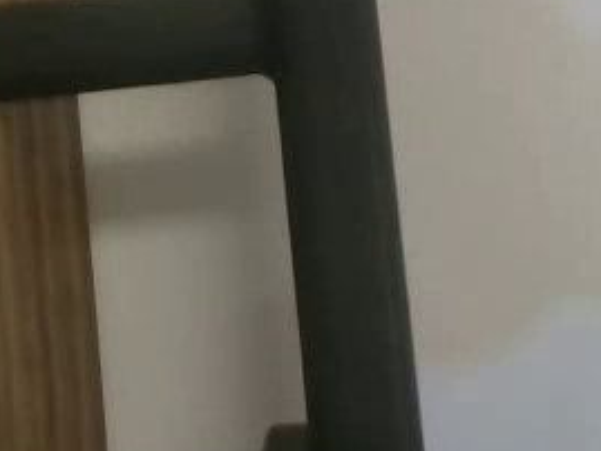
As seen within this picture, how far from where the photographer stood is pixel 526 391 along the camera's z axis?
239mm

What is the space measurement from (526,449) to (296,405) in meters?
0.04

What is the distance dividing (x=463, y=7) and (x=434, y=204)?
3.6 centimetres

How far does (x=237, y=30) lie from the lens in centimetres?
17.8

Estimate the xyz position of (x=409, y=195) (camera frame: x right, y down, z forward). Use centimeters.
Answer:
(2.0, -0.6, 24.4)

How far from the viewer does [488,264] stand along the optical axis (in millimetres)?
242

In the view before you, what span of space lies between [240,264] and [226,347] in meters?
0.01

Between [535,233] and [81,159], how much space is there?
83 millimetres

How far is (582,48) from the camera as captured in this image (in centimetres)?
24.2

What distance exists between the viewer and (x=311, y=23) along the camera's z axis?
0.550 ft

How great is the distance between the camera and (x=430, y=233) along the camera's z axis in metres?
0.24

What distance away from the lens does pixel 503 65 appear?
244mm

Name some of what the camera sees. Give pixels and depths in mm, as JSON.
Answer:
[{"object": "black T-shaped handle", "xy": [329, 181], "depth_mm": 165}]

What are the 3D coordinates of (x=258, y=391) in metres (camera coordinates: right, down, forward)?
(-0.008, 0.030, 0.246)

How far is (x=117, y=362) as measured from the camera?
249mm
